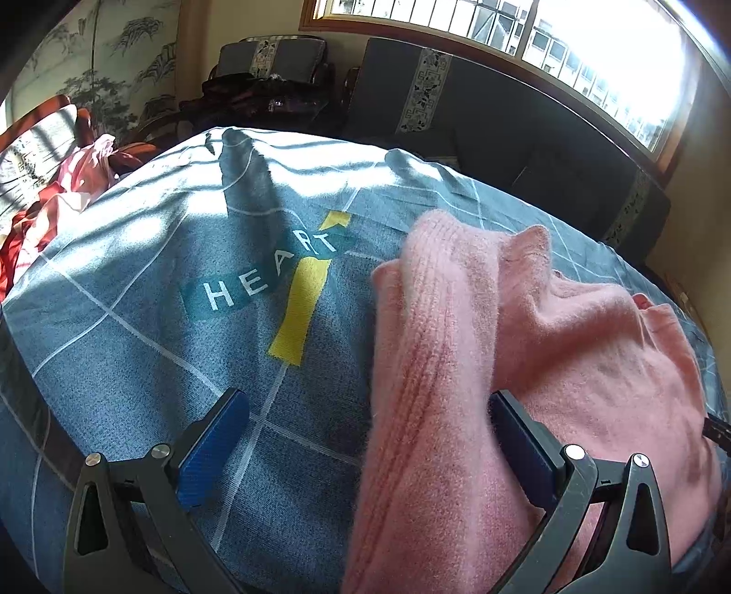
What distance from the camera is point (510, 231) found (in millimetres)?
260

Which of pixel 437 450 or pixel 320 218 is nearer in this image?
pixel 437 450

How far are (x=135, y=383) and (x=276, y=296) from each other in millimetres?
93

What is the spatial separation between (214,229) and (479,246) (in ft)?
0.597

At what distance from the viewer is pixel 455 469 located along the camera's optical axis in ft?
0.226

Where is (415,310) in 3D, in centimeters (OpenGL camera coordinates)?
(1.8, -0.1, -10.2)

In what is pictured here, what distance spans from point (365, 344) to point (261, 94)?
33.00 inches

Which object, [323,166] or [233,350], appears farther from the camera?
[323,166]

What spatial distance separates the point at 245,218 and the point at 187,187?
95mm

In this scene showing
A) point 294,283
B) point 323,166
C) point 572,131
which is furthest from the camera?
point 572,131

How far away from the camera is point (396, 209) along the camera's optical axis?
0.780 ft

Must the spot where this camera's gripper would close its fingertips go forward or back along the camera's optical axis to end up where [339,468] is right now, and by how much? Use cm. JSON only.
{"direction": "back", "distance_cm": 2.6}

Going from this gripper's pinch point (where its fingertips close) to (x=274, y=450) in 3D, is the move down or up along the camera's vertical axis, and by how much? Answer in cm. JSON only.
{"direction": "down", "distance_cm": 2.5}

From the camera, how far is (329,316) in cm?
15.2

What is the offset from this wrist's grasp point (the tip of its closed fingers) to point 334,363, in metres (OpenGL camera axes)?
(-0.015, 0.008, -0.004)

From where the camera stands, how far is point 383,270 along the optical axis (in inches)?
5.72

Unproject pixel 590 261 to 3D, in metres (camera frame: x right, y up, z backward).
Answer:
(0.293, 0.063, -0.280)

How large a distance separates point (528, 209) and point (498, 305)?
28.6 centimetres

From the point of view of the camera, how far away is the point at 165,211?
185 mm

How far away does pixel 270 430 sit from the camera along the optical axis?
0.109 meters

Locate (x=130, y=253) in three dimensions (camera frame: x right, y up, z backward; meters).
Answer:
(-0.175, 0.042, -0.152)

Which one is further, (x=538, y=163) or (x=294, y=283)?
(x=538, y=163)

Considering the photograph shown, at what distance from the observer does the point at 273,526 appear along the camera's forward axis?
0.084 meters

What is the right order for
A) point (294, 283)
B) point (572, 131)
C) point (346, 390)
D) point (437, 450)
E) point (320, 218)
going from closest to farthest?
point (437, 450)
point (346, 390)
point (294, 283)
point (320, 218)
point (572, 131)

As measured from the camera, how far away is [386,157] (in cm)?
31.5

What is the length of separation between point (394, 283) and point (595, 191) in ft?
4.100

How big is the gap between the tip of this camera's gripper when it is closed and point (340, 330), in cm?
3.2
